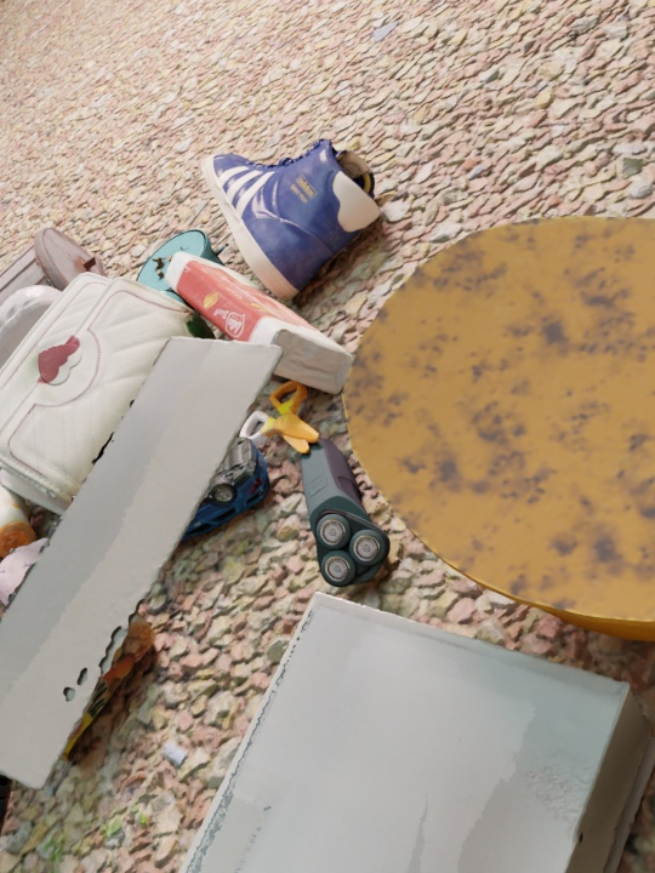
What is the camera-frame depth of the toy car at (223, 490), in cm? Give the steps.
Edge pixels: (240, 437), (184, 541)
True size parallel to the image plane ~ 8.8 cm
Apparent size = sqrt((240 - 184)**2 + (541 - 437)**2) = 118 px
Focal length ~ 1110 px
Depth = focal length * true size / apparent size = 1110 * 8.8 / 118 = 82.8 cm
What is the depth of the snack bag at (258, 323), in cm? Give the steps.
Edge pixels: (170, 258), (344, 385)
True size parallel to the image plane ~ 17.5 cm
Apparent size = sqrt((344 - 170)**2 + (385 - 258)**2) = 215 px
Depth = focal length * true size / apparent size = 1110 * 17.5 / 215 = 90.3 cm
